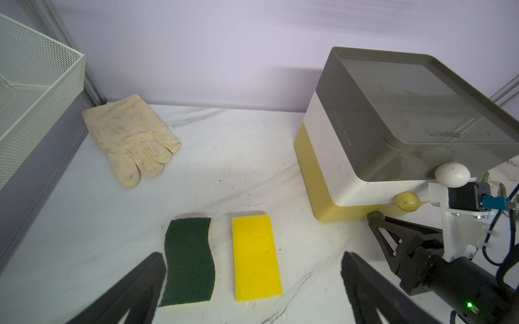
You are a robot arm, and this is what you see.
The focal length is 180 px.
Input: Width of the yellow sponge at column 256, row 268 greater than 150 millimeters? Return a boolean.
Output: false
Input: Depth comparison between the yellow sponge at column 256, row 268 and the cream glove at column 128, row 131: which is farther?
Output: The farther one is the cream glove.
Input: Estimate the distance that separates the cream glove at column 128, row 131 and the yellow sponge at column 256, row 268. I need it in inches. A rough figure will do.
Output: It comes to 15 inches.
